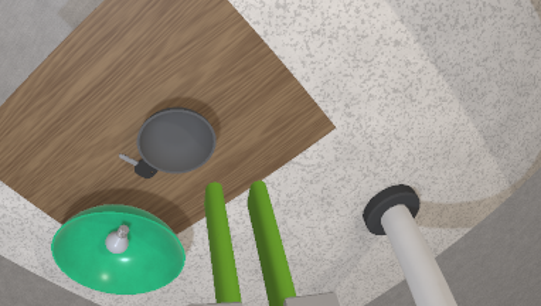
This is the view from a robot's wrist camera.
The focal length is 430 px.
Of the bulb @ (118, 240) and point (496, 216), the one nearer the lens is the bulb @ (118, 240).
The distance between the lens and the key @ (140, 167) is 507mm.
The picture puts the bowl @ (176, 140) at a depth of 491mm.
